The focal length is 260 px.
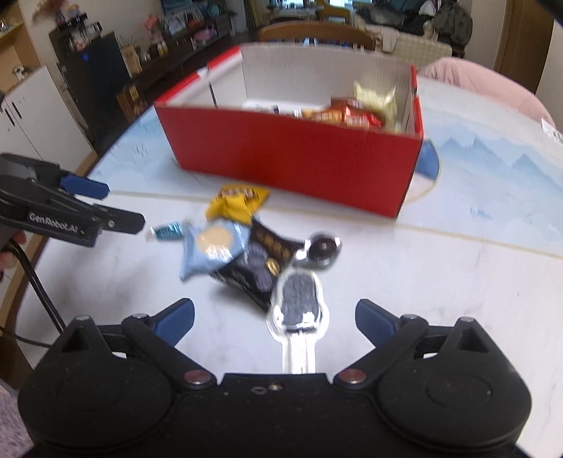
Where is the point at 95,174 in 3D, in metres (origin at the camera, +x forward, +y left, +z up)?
(0.371, 0.320, 0.114)

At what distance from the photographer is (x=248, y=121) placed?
22.0cm

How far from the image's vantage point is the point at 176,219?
0.289m

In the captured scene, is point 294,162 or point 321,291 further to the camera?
point 294,162

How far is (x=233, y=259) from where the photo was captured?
0.217 m

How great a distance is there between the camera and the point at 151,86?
2.254 metres

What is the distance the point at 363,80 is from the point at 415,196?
0.196m

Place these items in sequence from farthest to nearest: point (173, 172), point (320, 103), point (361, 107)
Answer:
point (320, 103) → point (173, 172) → point (361, 107)

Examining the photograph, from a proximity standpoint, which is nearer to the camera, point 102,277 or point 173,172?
point 102,277

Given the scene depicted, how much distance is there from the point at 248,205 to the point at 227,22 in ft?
14.783

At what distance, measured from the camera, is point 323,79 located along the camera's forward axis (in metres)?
0.350

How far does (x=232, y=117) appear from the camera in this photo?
0.222 meters

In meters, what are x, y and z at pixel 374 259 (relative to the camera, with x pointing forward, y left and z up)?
(0.238, -0.093, -0.018)

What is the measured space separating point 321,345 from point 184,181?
25.7cm

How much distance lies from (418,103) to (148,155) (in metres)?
0.384

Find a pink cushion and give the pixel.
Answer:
(486,85)

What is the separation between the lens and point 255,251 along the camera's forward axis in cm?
21.9

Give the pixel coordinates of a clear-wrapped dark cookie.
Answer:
[299, 303]

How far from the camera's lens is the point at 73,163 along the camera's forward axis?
151.7cm
